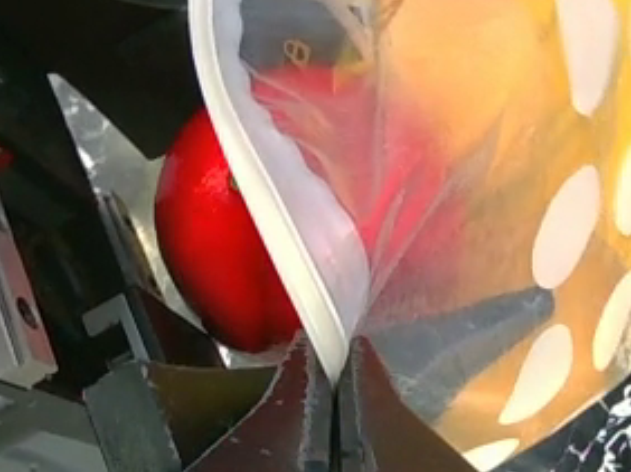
> Can you measure the spot at x=448, y=470 to the spot at x=88, y=77 (cm)? No need to be exact. Leave out the unit.
16
> Using depth, how far is the spot at x=27, y=97 from the spot at x=274, y=426 (cm)? No need to be exact. Leave out the unit.
11
> how far the spot at x=92, y=352 from the spot at x=39, y=332
(in cm) No need to be exact. Leave out the unit.
3
> Say the depth of the spot at x=92, y=352. (in cm) No need to be exact. Leave out the unit.
18
